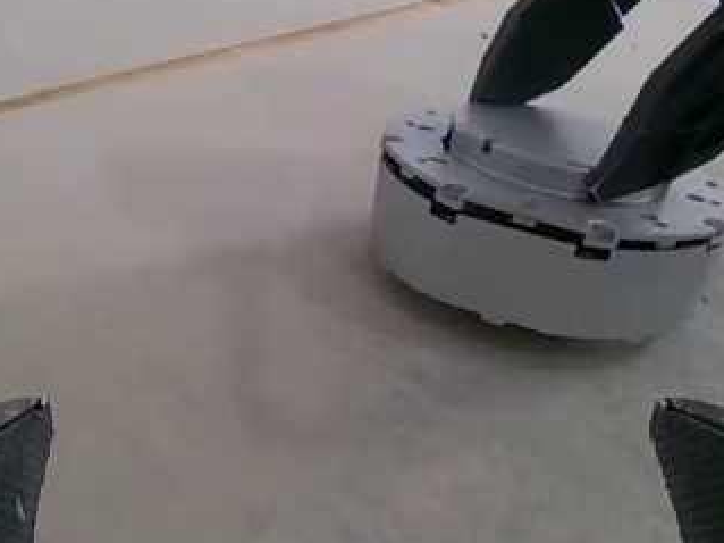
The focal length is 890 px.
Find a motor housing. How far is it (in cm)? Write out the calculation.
Location: (527, 269)
Edge pixels: (376, 185), (718, 258)
Size in pixels = sqrt((718 - 376)**2 + (258 - 185)**2) = 350 px
Physical size ~ 8.9 cm
Depth = focal length * physical size / size in pixels = 890 * 8.9 / 350 = 22.6 cm
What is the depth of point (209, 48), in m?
0.391
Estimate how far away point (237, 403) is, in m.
0.200
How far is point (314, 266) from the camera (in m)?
0.255
